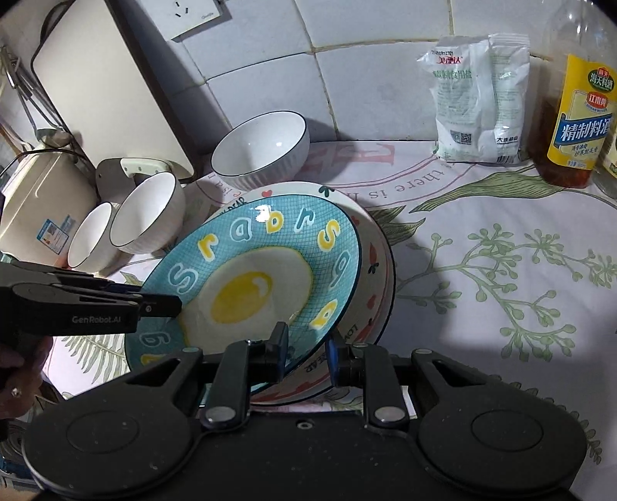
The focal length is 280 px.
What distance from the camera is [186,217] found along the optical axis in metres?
0.361

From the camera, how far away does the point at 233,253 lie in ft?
0.787

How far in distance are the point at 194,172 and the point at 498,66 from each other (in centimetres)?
40.3

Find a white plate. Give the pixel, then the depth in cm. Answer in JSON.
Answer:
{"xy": [380, 270], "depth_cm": 19.9}

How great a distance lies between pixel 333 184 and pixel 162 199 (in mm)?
231

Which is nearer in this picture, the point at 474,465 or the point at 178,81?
the point at 474,465

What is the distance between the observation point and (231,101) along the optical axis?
32.8 centimetres

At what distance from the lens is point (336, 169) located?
1.044ft

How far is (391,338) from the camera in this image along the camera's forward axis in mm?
211

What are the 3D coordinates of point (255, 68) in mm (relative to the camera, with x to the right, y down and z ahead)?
(-58, -234, 277)

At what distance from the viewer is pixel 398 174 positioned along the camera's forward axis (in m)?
0.288

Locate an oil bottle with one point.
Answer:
[579, 116]

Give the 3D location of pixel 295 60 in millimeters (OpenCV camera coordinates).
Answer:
(-10, -230, 260)

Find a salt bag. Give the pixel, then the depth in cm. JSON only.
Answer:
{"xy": [480, 104], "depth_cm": 20.4}

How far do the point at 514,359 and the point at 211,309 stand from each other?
9.48 inches

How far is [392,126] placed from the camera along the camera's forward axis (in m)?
0.309

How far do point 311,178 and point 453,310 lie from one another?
21.1 cm

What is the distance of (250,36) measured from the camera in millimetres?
237

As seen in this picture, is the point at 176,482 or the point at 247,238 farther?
the point at 247,238

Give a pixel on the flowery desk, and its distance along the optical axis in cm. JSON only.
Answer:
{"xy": [482, 247], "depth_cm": 22.0}

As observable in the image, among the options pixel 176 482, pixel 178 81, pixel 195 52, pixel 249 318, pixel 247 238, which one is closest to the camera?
pixel 176 482
